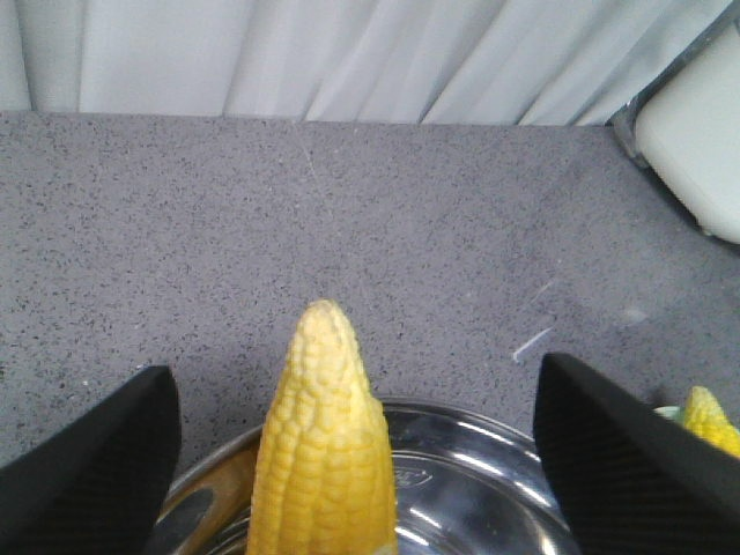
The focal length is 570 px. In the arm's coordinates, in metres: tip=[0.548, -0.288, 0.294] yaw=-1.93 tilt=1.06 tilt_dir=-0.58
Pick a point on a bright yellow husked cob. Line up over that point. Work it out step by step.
Bright yellow husked cob: pixel (325, 488)
Where the gripper would land: (295, 453)
Error right in the picture ~ 0.009 m
Error up in the picture ~ -0.007 m
Picture right, in the arm's axes = (cos(yaw), sin(yaw)) = (cos(-1.93), sin(-1.93)) = (-0.352, -0.936)
Picture up, in the arm's axes = (-sin(yaw), cos(yaw)) = (0.936, -0.352)
Move = error right * picture right + error up * picture up = 0.009 * (-0.352, -0.936) + (-0.007) * (0.936, -0.352) = (-0.010, -0.006) m
Target = tip + move = (0.548, -0.288) + (-0.010, -0.006) = (0.538, -0.294) m
Length of the move = sqrt((-0.010)**2 + (-0.006)**2) = 0.012 m
Lined up before moving (within 0.02 m)? 0.012 < 0.02, so yes
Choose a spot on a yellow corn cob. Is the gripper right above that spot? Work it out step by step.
Yellow corn cob: pixel (705, 419)
Where the gripper would land: (295, 453)
Error right in the picture ~ 0.329 m
Error up in the picture ~ 0.099 m
Picture right, in the arm's axes = (cos(yaw), sin(yaw)) = (cos(-1.93), sin(-1.93)) = (-0.352, -0.936)
Picture up, in the arm's axes = (-sin(yaw), cos(yaw)) = (0.936, -0.352)
Move = error right * picture right + error up * picture up = 0.329 * (-0.352, -0.936) + 0.099 * (0.936, -0.352) = (-0.023, -0.343) m
Target = tip + move = (0.548, -0.288) + (-0.023, -0.343) = (0.525, -0.631) m
Length of the move = sqrt((-0.023)**2 + (-0.343)**2) = 0.344 m
Lined up (within 0.02 m)? 0.344 >= 0.02, so no
